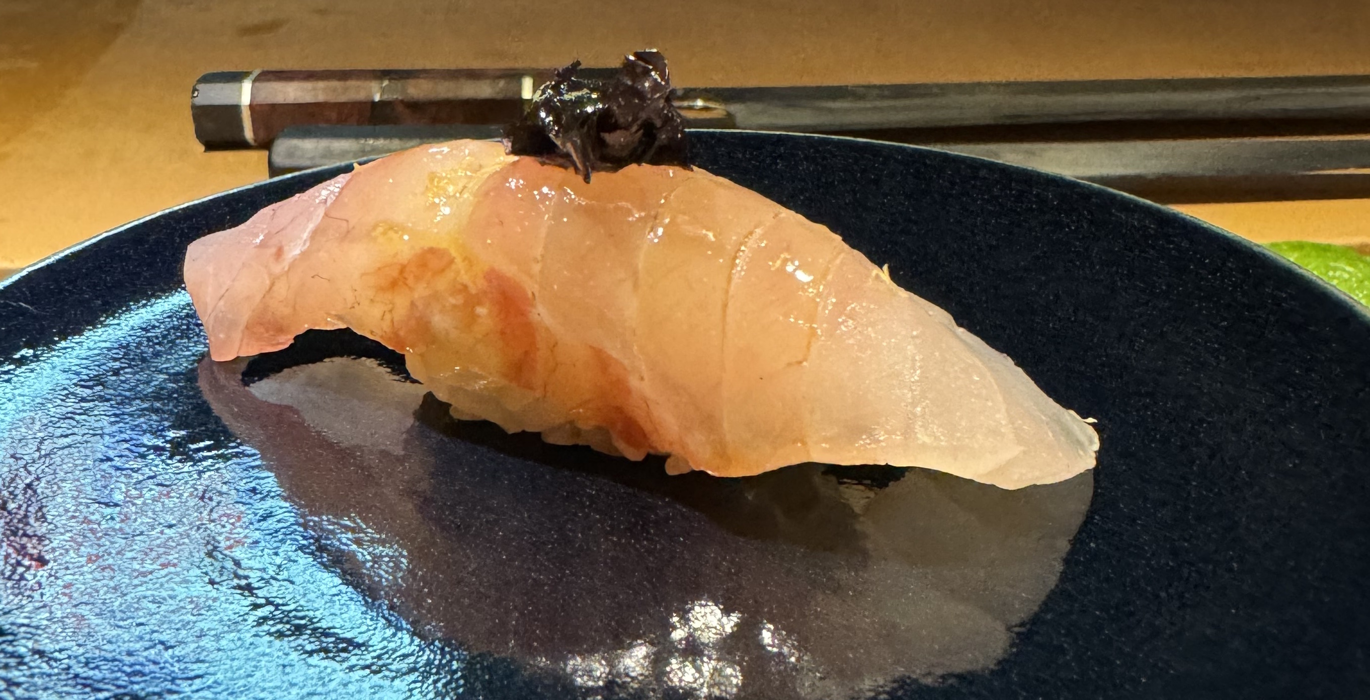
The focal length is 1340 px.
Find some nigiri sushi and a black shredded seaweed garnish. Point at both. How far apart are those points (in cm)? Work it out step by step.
Nigiri sushi: at (630, 318), depth: about 11.3 cm
Black shredded seaweed garnish: at (605, 120), depth: about 11.0 cm
Offset in the image plane: about 1.6 cm
Depth offset = 11.3 - 11.0 = 0.3 cm
Straight-line distance = sqrt(offset in the image plane^2 + depth offset^2) = sqrt(1.6^2 + 0.3^2) = 1.6 cm
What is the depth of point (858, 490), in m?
0.11
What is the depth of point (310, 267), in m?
0.12
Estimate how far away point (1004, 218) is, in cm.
13.9
